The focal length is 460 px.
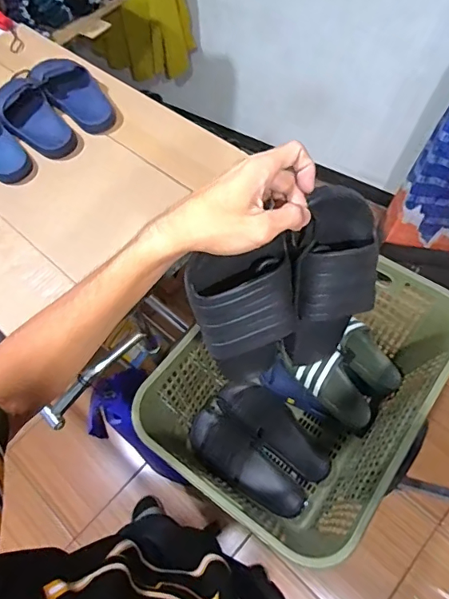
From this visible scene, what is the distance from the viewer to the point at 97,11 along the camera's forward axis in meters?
1.357

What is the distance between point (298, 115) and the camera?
1.940m

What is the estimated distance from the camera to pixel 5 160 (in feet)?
2.821

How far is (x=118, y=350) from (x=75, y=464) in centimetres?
100.1

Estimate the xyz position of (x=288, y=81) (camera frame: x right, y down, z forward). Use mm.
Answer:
(266, -900, 1898)

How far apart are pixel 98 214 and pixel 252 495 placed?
64.2 centimetres

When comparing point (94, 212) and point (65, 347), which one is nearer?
point (65, 347)

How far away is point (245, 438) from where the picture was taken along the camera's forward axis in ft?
3.138

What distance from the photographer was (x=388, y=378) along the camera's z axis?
1046 millimetres

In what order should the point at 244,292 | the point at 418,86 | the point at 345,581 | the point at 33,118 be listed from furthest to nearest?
the point at 418,86 > the point at 345,581 > the point at 33,118 > the point at 244,292

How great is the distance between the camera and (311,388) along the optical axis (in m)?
0.975

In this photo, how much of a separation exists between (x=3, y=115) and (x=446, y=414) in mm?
1562

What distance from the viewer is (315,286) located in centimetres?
48.3

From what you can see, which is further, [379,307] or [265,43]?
[265,43]

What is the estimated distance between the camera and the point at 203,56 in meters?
2.047

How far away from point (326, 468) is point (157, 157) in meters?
0.754

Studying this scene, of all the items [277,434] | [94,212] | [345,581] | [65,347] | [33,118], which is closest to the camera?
[65,347]

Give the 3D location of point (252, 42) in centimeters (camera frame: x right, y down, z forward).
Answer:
(11.3, -105.6, 188.6)

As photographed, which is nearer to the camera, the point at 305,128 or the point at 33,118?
the point at 33,118

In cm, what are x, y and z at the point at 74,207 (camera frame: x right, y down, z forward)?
(-26.0, -16.0, 79.6)

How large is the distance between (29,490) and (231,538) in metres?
0.712

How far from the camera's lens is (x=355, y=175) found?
6.203 ft

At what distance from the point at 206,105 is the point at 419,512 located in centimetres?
185.7
